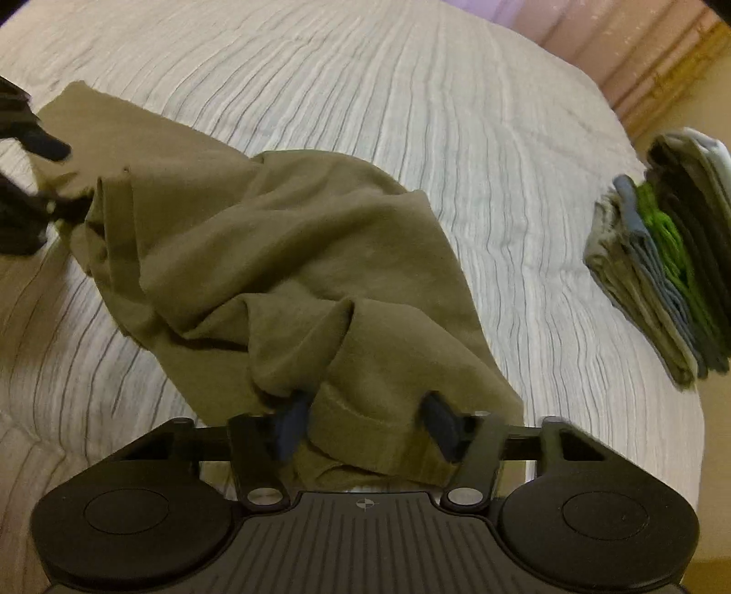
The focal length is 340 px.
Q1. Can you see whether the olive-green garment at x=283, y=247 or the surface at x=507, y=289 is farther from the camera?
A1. The surface at x=507, y=289.

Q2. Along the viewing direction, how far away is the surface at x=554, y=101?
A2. 0.511 m.

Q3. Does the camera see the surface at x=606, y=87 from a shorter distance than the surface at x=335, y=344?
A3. No.

